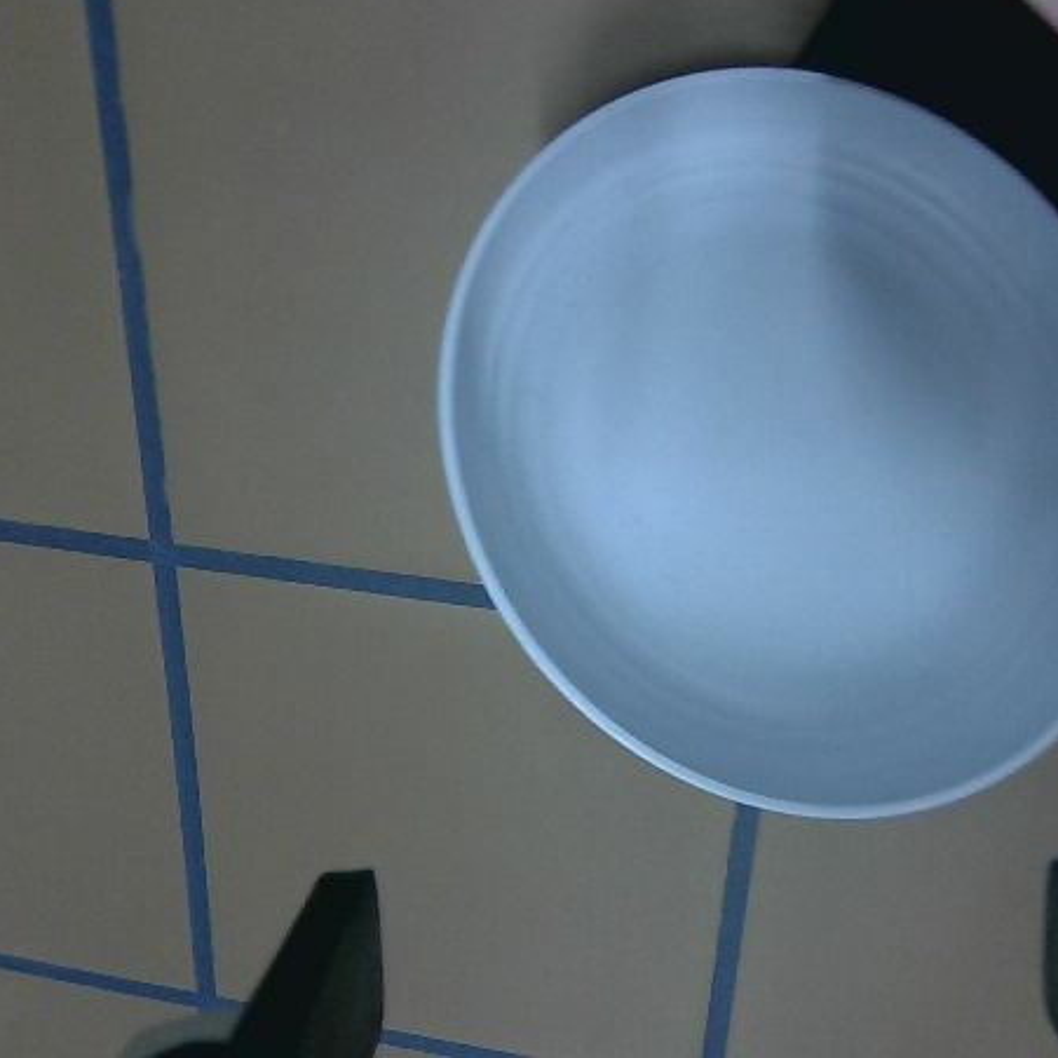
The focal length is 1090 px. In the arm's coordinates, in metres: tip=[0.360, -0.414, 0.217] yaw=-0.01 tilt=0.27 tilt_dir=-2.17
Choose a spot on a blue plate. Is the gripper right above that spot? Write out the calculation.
Blue plate: at (801, 437)
Where the gripper would land: (758, 462)
Error right in the image ~ 0.013 m
Error up in the image ~ 0.008 m
Image right, in the arm's axes = (cos(yaw), sin(yaw)) = (cos(-0.01), sin(-0.01)) = (1.000, -0.010)
Image up, in the arm's axes = (-sin(yaw), cos(yaw)) = (0.010, 1.000)
Move = error right * image right + error up * image up = 0.013 * (1.000, -0.010) + 0.008 * (0.010, 1.000) = (0.013, 0.008) m
New position = tip + move = (0.360, -0.414) + (0.013, 0.008) = (0.373, -0.406) m
Length of the move = sqrt(0.013**2 + 0.008**2) = 0.015 m
Lined up (within 0.02 m)? 0.015 < 0.02, so yes
